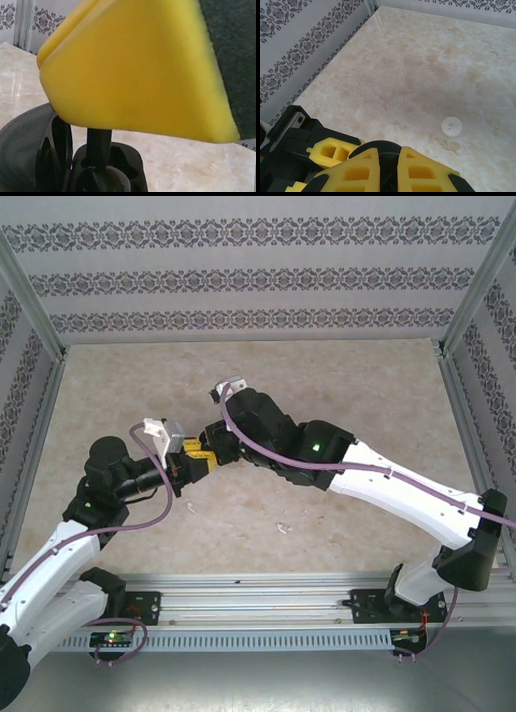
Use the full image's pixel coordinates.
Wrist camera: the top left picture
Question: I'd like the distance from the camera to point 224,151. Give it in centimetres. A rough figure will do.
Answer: 68 cm

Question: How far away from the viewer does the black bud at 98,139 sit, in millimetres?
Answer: 75 mm

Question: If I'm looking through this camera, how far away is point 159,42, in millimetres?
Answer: 53 mm

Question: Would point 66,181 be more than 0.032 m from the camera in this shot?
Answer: yes

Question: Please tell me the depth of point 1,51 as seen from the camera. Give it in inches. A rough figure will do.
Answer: 32 in

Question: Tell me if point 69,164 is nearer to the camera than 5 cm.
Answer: no

